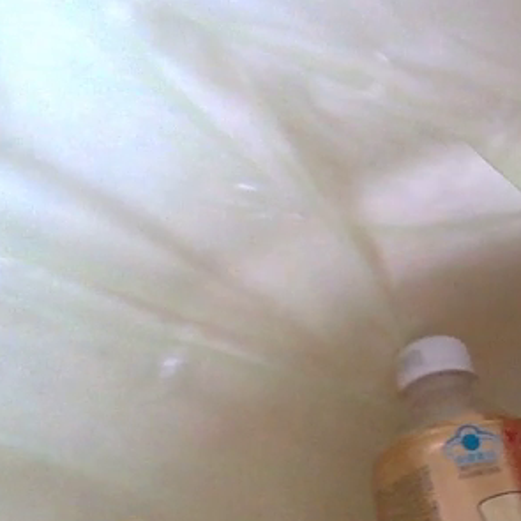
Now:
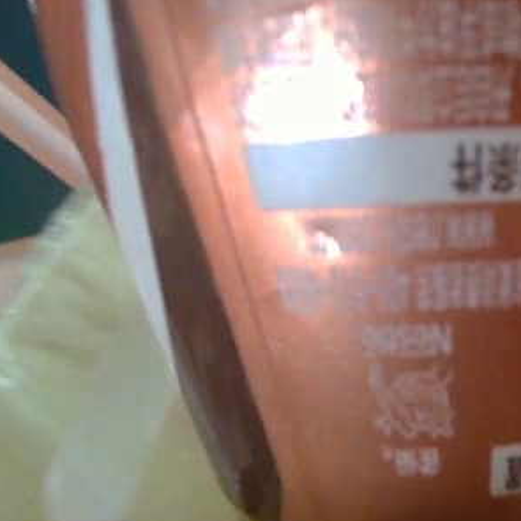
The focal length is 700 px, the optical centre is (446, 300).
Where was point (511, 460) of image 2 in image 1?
moved
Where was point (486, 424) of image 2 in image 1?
moved
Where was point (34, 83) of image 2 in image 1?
out of view
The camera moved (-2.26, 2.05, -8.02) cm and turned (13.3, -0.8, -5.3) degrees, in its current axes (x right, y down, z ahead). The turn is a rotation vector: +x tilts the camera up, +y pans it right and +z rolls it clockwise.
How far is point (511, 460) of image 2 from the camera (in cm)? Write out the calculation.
In image 1: it moved, so can't triangulate
Estimated depth ≈ 5.3 cm
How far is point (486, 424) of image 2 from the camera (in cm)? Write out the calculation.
In image 1: it moved, so can't triangulate
Estimated depth ≈ 5.2 cm
